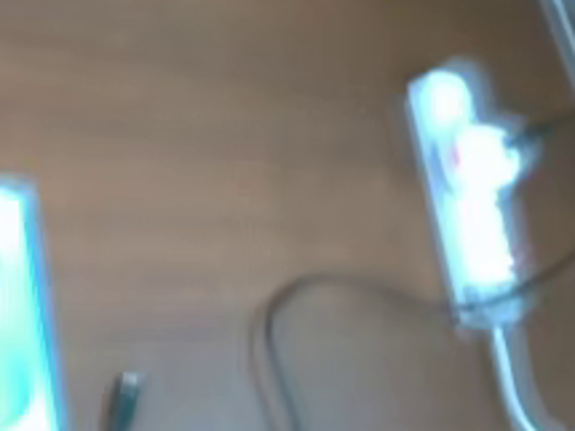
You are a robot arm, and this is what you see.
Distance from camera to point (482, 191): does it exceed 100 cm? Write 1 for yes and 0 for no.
0
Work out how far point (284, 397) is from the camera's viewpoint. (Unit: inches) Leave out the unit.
20.5
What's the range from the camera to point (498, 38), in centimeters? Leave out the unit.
83.0
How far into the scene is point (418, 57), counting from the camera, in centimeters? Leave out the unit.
73.1
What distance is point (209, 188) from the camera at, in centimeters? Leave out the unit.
53.6
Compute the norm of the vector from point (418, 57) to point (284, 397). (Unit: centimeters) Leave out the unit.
33.9
